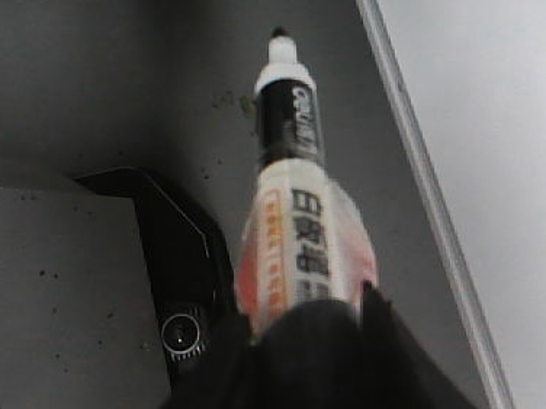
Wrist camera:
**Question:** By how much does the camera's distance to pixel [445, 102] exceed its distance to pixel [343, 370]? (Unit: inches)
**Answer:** 13.3 inches.

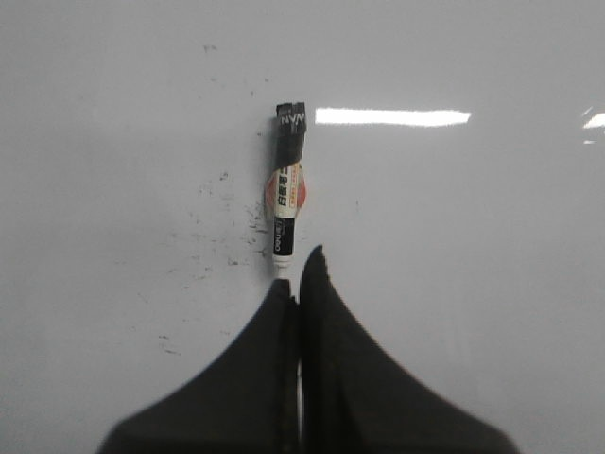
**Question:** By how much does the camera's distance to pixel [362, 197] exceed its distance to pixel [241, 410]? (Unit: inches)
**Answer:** 11.3 inches.

